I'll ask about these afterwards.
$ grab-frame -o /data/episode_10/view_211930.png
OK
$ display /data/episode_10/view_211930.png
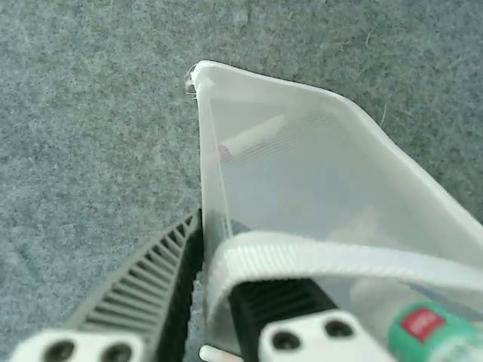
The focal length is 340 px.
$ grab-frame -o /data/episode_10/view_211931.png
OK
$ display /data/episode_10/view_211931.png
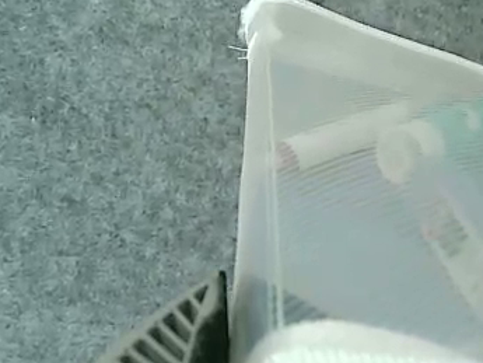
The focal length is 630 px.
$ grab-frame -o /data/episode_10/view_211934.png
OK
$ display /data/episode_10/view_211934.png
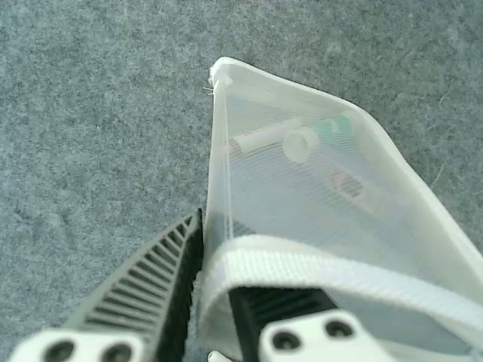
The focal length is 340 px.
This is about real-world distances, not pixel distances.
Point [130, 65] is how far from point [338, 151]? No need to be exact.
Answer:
18 cm.
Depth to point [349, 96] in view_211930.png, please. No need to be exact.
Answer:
29 cm.
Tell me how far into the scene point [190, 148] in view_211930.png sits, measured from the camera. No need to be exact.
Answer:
28 cm.
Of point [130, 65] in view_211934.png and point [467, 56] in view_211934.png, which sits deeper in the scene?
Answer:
Point [467, 56] in view_211934.png.
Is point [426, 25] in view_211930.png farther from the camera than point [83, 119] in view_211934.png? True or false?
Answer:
True.
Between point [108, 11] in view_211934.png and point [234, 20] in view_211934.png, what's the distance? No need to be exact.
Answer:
10 cm.
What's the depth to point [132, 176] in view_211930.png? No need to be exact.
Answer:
27 cm.
